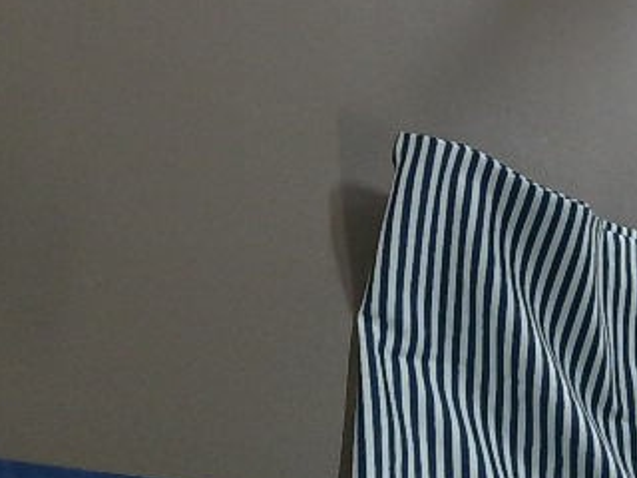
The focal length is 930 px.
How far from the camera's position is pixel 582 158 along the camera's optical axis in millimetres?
424

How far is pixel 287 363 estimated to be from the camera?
0.35m

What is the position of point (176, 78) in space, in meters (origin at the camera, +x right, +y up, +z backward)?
(-0.056, 0.064, -0.374)

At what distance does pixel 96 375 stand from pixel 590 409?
19.3cm

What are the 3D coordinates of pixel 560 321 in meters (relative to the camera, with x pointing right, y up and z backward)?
(0.100, -0.035, -0.381)

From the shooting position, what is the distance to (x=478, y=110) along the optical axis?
0.41 m

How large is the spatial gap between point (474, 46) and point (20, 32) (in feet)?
0.64

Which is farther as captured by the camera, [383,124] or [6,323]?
[383,124]

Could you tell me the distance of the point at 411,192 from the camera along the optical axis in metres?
0.38

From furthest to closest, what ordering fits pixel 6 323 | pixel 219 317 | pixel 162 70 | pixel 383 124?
pixel 383 124
pixel 162 70
pixel 219 317
pixel 6 323

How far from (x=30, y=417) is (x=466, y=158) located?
0.630 ft

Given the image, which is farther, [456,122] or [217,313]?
[456,122]

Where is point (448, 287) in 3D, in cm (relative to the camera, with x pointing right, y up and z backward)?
(5.3, -2.0, -37.4)

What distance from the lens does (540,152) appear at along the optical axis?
41.8 centimetres

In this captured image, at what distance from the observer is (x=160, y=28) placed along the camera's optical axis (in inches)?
14.91

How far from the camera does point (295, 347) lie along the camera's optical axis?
35.2 centimetres

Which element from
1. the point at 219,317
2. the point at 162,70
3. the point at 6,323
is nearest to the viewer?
the point at 6,323

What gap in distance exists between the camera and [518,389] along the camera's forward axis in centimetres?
36.8

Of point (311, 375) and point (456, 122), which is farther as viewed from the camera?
point (456, 122)

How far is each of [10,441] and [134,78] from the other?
139 millimetres

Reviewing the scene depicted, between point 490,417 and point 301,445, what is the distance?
76 mm

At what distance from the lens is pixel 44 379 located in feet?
1.06
